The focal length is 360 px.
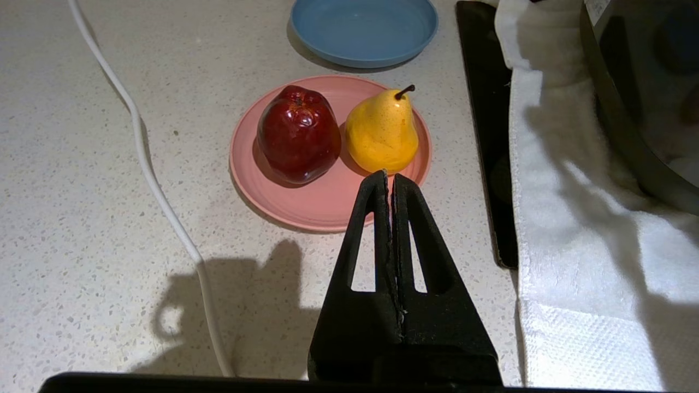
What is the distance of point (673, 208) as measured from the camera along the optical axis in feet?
1.104

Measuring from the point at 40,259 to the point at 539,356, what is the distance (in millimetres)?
422

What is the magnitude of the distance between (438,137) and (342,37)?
0.672 ft

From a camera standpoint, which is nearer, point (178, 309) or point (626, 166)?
point (178, 309)

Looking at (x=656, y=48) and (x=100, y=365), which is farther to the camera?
(x=656, y=48)

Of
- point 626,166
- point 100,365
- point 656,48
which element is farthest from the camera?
point 626,166

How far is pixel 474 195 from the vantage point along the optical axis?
0.360m

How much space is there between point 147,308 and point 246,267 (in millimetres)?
83

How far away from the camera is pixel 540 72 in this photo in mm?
441

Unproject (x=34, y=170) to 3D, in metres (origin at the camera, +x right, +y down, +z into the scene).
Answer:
(-0.318, -0.031, 0.353)

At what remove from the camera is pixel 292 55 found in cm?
46.6

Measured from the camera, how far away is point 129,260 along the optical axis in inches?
12.06

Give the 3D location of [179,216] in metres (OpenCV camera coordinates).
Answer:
(-0.160, 0.015, 0.331)

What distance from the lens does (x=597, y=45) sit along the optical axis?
360 mm

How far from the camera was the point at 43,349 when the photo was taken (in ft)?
0.876

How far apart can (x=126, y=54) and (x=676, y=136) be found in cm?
59.6

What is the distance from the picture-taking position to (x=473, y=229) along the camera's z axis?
1.108 feet

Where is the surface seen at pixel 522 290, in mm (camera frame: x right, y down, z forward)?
(145, 75, 299)

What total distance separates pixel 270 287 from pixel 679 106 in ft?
1.214

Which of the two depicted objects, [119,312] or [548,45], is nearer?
[119,312]

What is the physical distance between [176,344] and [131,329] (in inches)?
1.56

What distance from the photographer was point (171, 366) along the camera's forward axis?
0.264 m

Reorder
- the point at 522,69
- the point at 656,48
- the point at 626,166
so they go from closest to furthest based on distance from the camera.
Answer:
the point at 656,48
the point at 626,166
the point at 522,69
